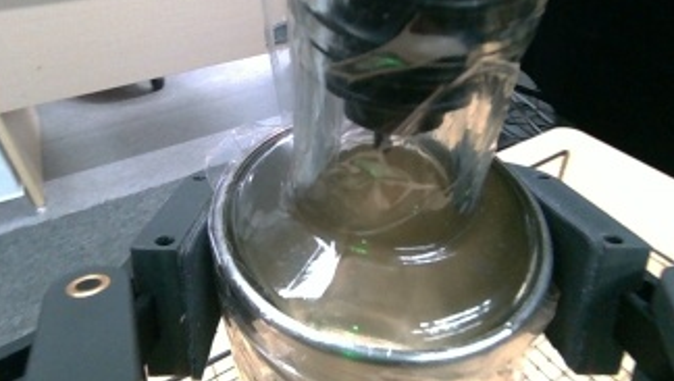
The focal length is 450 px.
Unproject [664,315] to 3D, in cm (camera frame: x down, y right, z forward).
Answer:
(1.7, 4.5, 6.4)

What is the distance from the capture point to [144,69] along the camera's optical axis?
1279 millimetres

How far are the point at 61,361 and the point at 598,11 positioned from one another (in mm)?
1441

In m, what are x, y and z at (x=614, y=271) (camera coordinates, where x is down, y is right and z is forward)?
(0.012, 0.043, 0.072)

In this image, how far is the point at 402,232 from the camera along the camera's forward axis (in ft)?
0.24

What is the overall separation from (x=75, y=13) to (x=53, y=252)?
25.52 inches

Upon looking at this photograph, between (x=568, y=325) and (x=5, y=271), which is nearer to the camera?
(x=568, y=325)

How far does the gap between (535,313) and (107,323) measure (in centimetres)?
6.0

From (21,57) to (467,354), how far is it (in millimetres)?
1385

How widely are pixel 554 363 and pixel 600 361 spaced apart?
30.4cm

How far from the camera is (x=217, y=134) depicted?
1667mm

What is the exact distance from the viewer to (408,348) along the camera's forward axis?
0.211 feet

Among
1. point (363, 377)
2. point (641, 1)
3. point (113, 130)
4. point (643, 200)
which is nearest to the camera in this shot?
point (363, 377)

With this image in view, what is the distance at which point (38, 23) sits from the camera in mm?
1086

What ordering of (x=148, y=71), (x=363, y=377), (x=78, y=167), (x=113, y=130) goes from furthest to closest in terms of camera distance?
(x=113, y=130)
(x=78, y=167)
(x=148, y=71)
(x=363, y=377)

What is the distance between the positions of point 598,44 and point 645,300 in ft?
4.58

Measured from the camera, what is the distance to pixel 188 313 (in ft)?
0.24

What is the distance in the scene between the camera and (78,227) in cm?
129.3

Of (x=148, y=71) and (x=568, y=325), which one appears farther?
(x=148, y=71)

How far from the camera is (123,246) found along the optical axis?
4.082ft

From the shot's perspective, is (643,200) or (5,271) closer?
(643,200)

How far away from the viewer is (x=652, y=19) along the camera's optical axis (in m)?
1.08

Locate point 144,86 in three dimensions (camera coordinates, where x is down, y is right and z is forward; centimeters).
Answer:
(-46.2, -85.5, 194.6)
